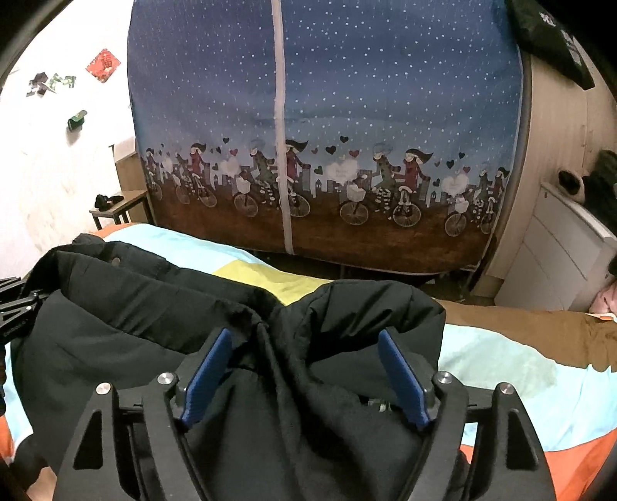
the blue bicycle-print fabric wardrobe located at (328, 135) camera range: 593 mm
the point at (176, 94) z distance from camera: 589 mm
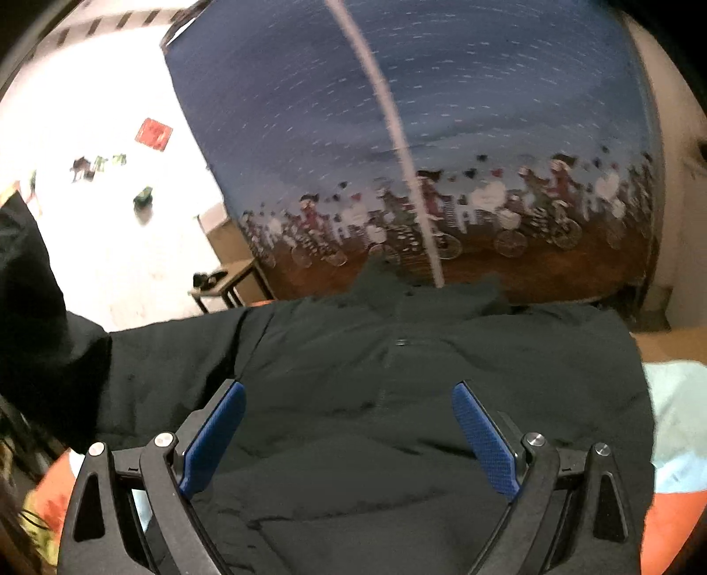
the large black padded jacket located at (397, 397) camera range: 262 mm
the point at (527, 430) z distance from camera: 164 mm
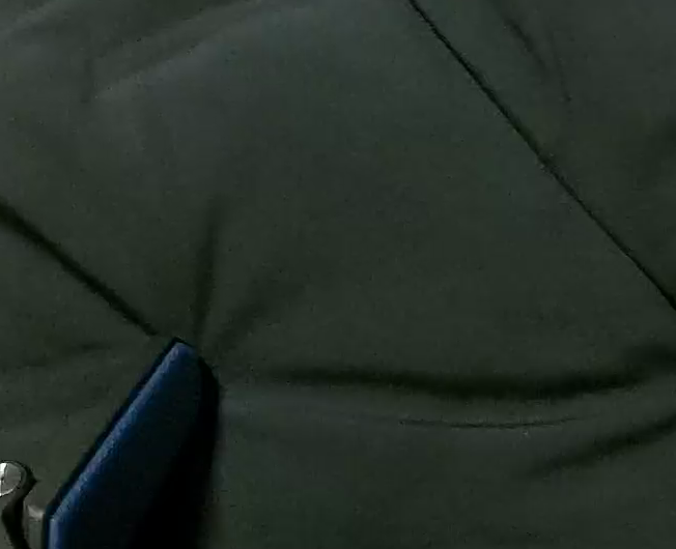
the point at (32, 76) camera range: 145 mm
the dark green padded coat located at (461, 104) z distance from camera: 120 mm
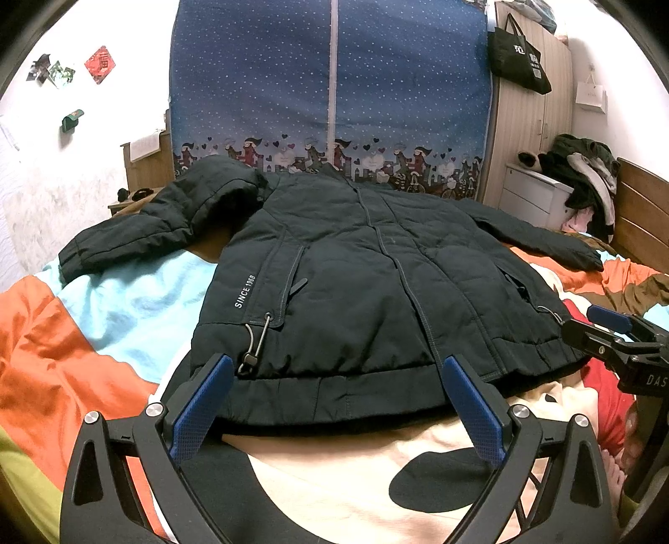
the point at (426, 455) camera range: 149 mm
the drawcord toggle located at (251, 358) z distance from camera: 169 mm
